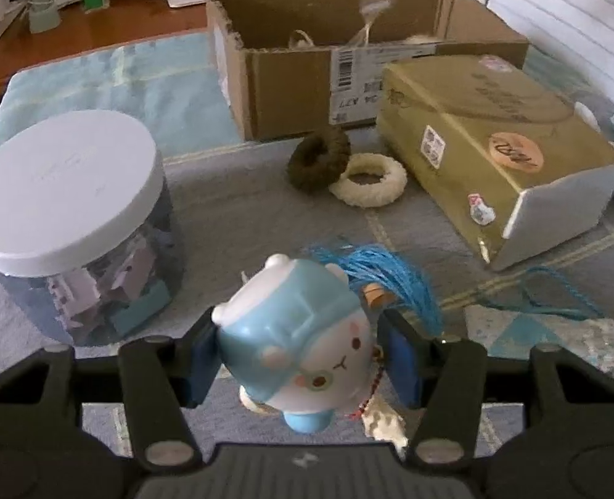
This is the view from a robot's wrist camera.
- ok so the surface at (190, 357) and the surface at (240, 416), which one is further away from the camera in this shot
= surface at (240, 416)
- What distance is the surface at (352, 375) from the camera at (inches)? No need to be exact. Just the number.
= 5
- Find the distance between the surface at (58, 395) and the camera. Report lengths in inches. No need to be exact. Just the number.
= 3
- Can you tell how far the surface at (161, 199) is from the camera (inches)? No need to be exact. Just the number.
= 8
